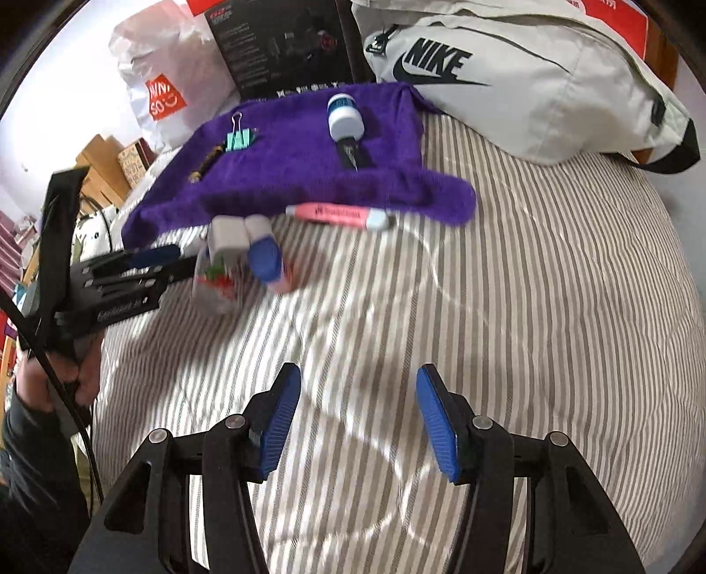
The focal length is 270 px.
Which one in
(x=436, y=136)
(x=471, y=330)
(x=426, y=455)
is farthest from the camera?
(x=436, y=136)

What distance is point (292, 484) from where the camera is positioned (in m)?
0.134

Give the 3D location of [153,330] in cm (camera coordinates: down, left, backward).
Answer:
(2.9, 19.5, -20.3)

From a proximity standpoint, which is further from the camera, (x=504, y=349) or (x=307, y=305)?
(x=307, y=305)

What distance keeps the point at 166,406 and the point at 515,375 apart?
25.7cm

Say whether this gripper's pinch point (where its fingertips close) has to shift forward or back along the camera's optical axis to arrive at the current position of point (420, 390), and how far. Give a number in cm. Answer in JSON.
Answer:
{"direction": "back", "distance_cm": 1.8}

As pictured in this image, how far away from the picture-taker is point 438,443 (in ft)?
0.266

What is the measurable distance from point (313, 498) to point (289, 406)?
3.23 inches

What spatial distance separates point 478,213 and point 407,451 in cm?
18.1

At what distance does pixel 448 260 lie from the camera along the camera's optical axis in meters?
0.183

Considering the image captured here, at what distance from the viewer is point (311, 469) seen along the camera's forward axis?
13.7cm

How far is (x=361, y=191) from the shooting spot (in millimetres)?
193

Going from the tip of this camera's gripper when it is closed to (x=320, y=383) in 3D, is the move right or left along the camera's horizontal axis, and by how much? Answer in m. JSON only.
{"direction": "left", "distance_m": 0.025}

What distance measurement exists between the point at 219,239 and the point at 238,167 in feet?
0.575

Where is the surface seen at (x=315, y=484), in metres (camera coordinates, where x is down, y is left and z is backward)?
(0.110, 0.026, -0.133)

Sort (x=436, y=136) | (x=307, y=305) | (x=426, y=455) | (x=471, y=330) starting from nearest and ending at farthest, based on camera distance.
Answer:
1. (x=426, y=455)
2. (x=471, y=330)
3. (x=307, y=305)
4. (x=436, y=136)

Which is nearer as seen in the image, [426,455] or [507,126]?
[426,455]

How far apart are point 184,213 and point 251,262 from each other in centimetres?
14.7

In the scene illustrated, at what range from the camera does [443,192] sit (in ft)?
0.571

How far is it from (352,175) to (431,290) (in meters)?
0.099

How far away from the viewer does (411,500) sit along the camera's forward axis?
0.398ft

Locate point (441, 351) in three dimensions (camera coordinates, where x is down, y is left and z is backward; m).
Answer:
(0.031, -0.050, -0.157)

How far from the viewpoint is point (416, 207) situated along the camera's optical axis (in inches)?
7.69

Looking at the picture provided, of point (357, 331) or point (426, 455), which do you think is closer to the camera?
point (426, 455)

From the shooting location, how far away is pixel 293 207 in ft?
0.708

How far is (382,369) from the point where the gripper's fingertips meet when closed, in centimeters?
3.2

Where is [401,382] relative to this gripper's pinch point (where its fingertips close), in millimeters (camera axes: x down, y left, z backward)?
(12, -24, -24)
